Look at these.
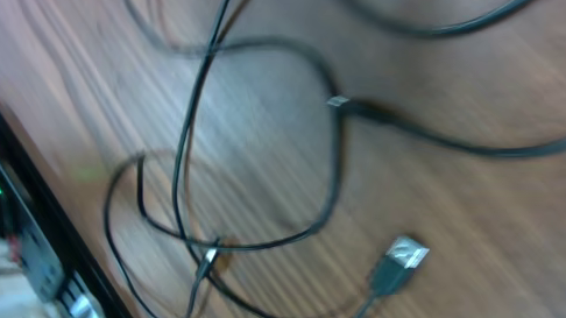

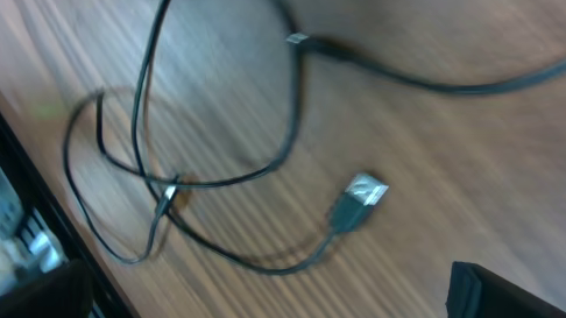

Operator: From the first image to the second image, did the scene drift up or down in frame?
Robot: up
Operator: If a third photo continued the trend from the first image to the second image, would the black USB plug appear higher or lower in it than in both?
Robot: higher
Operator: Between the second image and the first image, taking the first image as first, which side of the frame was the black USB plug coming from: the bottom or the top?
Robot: the bottom
